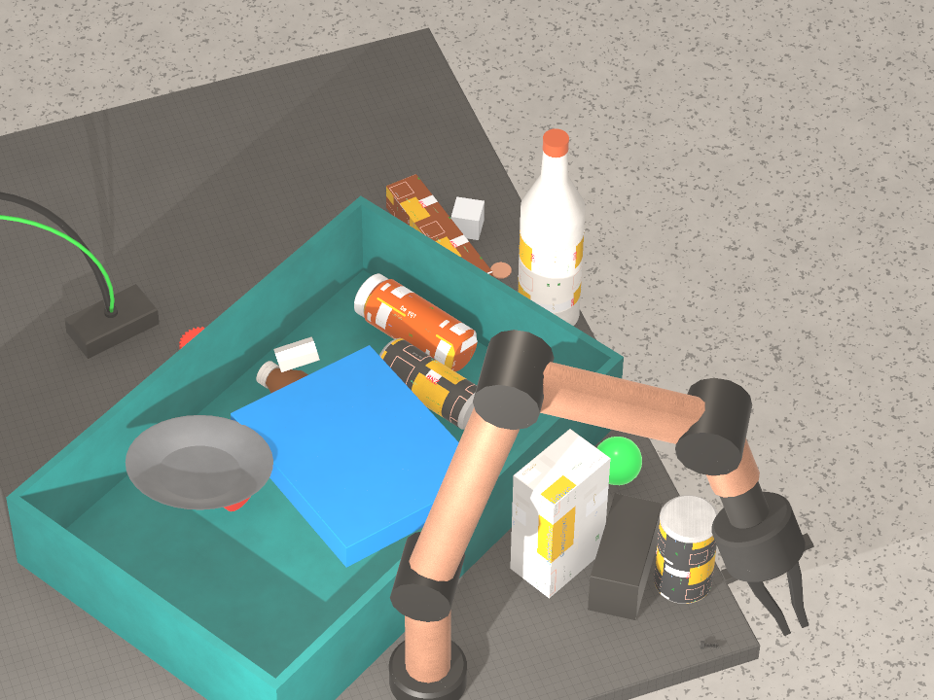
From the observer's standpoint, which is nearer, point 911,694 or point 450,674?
point 450,674

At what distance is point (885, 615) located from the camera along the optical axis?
4471mm

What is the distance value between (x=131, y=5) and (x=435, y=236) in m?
1.823

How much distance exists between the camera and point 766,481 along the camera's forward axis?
4.636 metres

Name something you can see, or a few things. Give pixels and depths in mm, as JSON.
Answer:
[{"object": "plate", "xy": [198, 462], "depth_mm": 3366}, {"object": "jar", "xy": [415, 321], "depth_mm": 3549}]

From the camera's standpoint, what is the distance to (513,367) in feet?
9.289

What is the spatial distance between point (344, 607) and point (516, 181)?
1817mm

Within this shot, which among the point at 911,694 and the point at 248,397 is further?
the point at 911,694

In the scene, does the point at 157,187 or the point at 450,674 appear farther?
the point at 157,187

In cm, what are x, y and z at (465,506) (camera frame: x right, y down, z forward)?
(-0.1, 15.7, 298.9)

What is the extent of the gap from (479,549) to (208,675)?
1.165 feet

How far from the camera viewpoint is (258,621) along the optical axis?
131.10 inches

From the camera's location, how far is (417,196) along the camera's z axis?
12.160 feet

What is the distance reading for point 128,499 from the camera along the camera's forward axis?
3441 millimetres

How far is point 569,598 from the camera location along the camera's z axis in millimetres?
3358

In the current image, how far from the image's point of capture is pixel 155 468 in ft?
10.994

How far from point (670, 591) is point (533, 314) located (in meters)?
0.376

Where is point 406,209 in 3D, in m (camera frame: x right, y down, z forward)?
(-0.075, -0.174, 3.692)
